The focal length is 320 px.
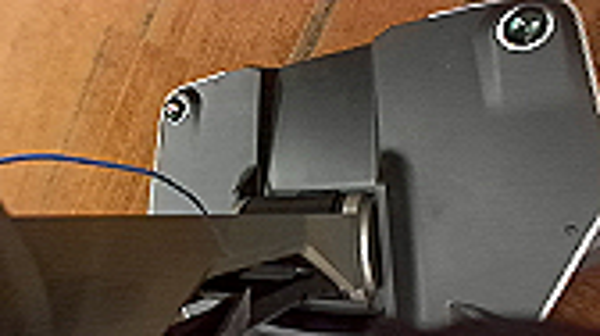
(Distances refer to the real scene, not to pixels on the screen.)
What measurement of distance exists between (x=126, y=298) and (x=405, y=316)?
310 millimetres

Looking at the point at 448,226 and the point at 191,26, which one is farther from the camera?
the point at 191,26

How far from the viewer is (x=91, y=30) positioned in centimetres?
122.6

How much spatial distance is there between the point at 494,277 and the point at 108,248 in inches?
14.21

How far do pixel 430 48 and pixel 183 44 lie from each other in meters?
0.806

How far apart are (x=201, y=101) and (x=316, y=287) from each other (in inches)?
16.66

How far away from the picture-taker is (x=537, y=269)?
0.322 metres

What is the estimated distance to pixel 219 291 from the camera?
26.5 centimetres

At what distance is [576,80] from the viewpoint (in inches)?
13.33

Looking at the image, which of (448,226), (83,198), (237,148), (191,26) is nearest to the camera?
(448,226)

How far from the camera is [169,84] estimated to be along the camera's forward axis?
3.301 feet

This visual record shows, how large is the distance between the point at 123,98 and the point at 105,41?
0.257m

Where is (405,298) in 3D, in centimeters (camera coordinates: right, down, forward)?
(11.5, 14.0, 34.7)

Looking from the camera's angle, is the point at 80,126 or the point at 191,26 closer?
the point at 191,26

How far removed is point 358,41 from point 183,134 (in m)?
0.441

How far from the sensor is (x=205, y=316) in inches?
4.58

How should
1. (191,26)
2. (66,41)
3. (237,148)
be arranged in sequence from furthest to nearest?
(66,41), (191,26), (237,148)

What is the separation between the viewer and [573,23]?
1.141ft

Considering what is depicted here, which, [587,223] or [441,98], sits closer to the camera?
[587,223]

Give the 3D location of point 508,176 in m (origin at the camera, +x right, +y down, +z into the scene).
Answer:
(0.230, 0.009, 0.352)

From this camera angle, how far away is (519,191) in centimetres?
34.5

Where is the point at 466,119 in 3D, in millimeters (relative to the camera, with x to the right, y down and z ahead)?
(198, -58, 380)

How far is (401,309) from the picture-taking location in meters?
0.344
